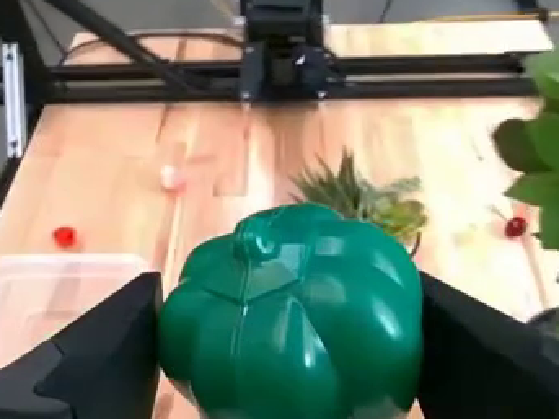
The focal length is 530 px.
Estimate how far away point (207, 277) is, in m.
0.091
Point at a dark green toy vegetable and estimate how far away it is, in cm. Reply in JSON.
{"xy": [289, 320], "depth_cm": 8.1}
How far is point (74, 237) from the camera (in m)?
0.624
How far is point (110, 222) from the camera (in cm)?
64.4
